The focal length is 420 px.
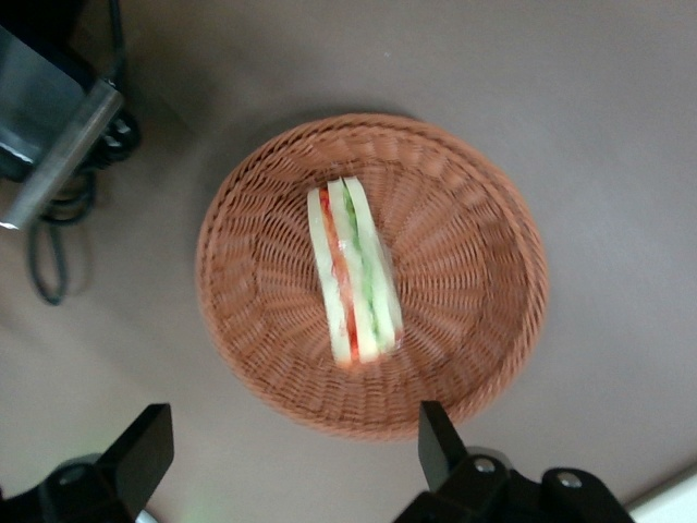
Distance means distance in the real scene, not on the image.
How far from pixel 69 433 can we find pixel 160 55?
0.46 m

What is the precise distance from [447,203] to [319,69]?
0.506ft

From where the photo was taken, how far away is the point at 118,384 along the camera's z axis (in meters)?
0.49

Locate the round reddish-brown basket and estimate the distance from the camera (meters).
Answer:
(468, 251), 0.371 meters

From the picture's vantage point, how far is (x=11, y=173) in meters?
0.34

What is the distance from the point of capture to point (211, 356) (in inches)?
18.05

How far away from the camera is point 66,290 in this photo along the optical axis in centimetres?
45.3

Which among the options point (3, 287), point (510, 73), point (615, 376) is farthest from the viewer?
point (3, 287)

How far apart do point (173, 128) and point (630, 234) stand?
41.3 centimetres

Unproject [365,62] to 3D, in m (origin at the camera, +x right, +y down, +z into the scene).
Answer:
(0.011, -0.167, 0.343)

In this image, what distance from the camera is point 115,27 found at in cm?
35.6

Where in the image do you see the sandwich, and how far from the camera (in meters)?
(353, 271), 0.318 meters

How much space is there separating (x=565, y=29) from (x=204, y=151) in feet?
1.03

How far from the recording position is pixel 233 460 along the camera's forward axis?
1.652 feet

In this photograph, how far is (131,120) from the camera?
0.35 meters

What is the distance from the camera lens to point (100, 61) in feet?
1.21

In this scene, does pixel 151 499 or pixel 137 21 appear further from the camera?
pixel 151 499

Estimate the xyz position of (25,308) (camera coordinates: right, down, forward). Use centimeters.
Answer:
(-36.3, 4.6, 46.8)

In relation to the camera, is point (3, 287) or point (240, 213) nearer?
point (240, 213)
